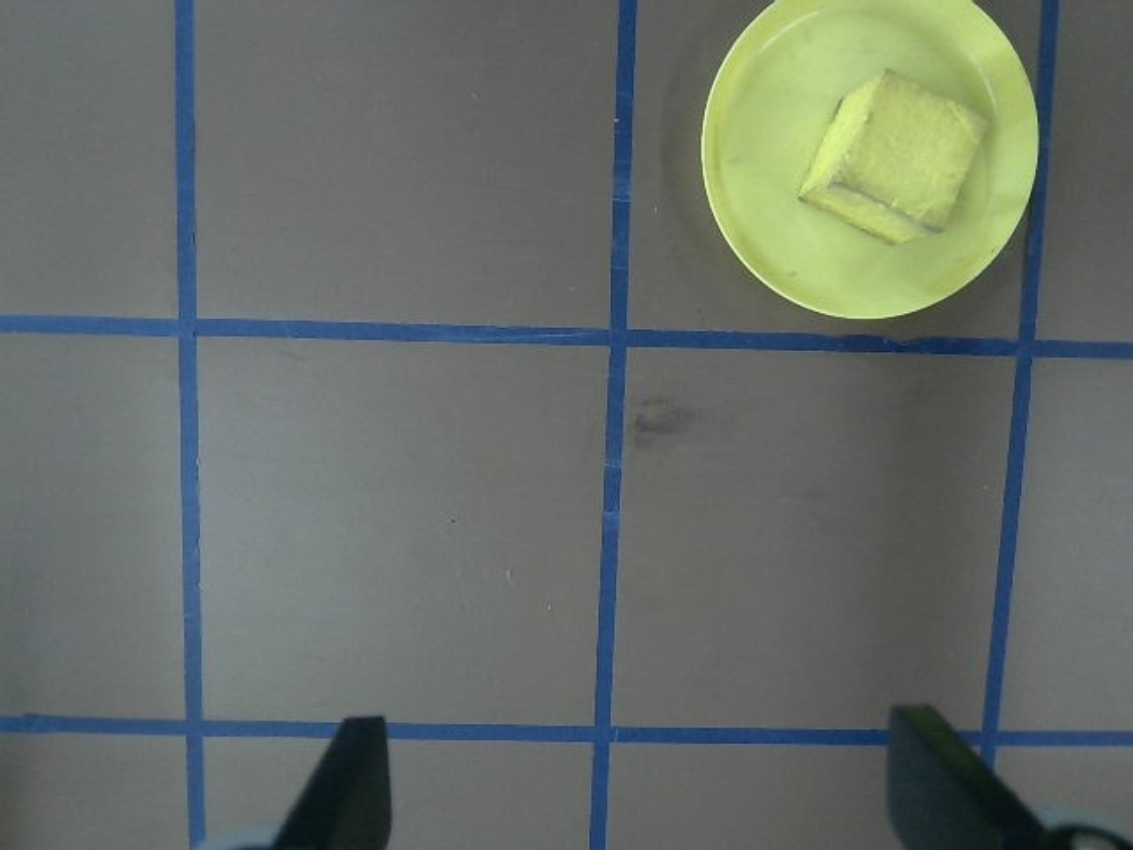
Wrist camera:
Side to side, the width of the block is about 7.7 cm.
